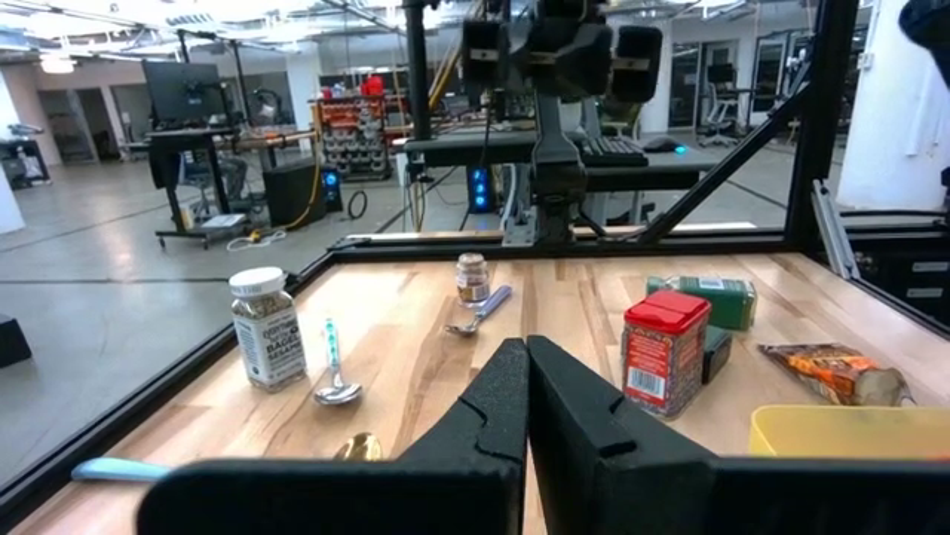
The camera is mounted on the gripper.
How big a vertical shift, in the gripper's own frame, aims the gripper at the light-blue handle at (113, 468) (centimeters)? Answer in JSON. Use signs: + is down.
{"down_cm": 20}

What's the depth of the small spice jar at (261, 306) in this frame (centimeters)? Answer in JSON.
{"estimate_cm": 42}

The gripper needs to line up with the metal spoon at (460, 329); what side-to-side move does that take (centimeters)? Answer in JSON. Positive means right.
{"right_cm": -3}

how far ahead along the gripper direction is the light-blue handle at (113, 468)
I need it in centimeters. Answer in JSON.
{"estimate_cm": 18}

